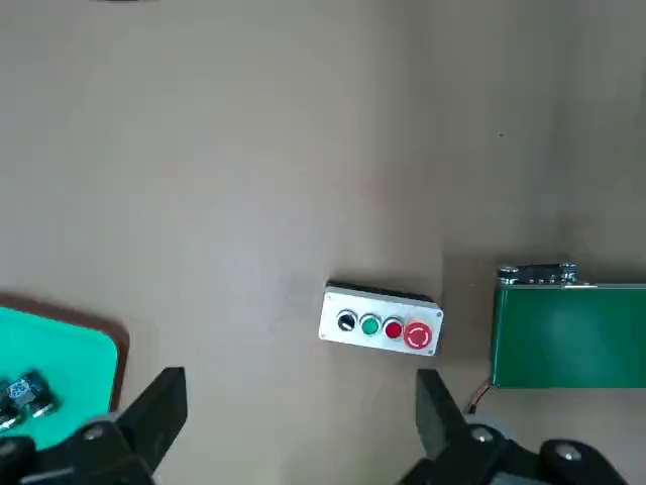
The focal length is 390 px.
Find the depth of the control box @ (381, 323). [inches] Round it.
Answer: 22
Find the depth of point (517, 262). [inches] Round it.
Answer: 24
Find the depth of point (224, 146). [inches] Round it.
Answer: 23
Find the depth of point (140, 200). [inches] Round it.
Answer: 24
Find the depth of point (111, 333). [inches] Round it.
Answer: 25
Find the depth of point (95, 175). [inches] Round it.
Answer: 23
